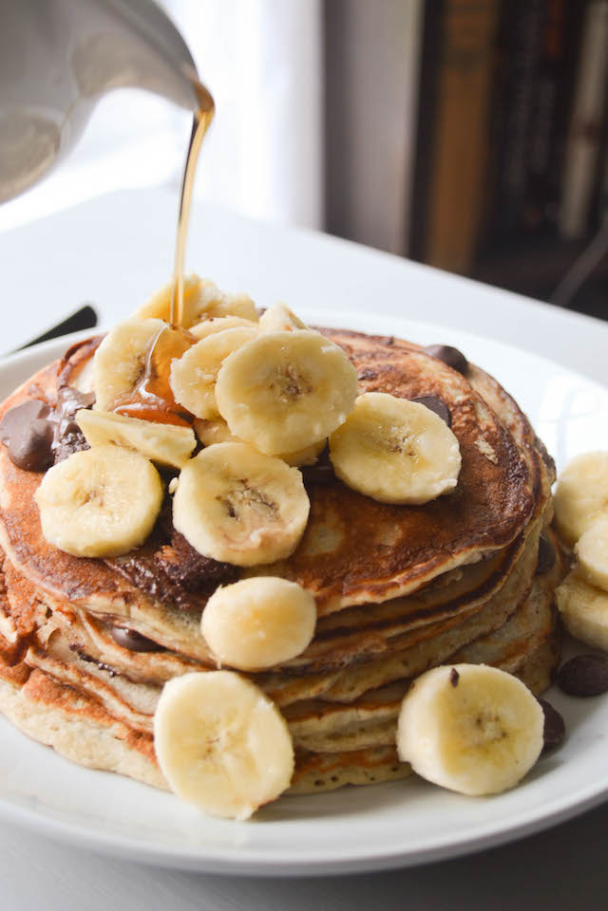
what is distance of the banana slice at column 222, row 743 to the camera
31.1 cm

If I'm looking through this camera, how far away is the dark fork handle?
49.0 cm

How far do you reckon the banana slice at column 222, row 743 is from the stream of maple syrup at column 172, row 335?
10.1 cm

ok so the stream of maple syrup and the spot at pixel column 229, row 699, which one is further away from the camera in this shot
the stream of maple syrup

